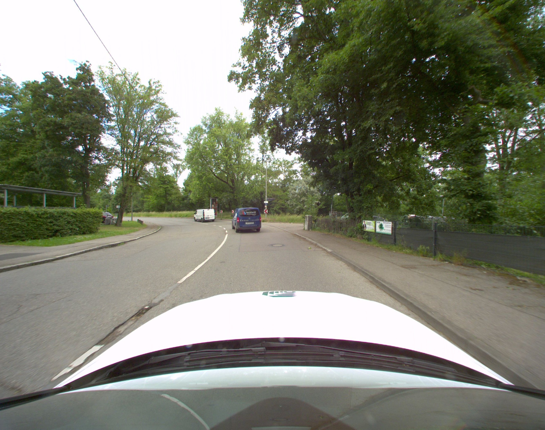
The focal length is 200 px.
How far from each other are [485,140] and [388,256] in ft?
14.4

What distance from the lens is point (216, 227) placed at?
2164 cm

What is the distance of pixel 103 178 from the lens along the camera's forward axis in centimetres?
1979

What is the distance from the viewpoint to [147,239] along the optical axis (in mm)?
13308

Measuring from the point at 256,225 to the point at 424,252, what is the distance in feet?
33.7

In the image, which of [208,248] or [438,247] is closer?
[438,247]

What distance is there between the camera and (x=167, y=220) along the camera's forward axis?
128ft

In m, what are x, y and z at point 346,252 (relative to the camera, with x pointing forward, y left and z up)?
(6.52, -2.24, -1.23)

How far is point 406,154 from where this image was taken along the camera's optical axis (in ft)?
25.5

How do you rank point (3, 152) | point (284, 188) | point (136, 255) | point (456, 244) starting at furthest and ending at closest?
point (284, 188) > point (3, 152) > point (136, 255) > point (456, 244)

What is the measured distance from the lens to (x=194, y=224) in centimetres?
2769

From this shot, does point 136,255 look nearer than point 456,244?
No

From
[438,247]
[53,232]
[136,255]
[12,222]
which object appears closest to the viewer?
[438,247]

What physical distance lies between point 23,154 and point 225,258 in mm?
26477

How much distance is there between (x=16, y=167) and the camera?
61.7 ft

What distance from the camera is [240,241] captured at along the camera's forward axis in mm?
10518

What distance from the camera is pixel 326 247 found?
7.70 meters

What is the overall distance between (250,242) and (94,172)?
23761mm

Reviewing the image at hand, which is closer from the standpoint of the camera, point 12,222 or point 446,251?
point 446,251

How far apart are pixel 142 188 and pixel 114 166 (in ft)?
10.7

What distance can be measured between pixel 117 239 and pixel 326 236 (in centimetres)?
1244

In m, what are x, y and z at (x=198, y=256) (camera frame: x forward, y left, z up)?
(7.10, 2.70, -1.47)

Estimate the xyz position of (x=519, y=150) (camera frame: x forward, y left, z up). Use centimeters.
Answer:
(1516, -1809, 465)
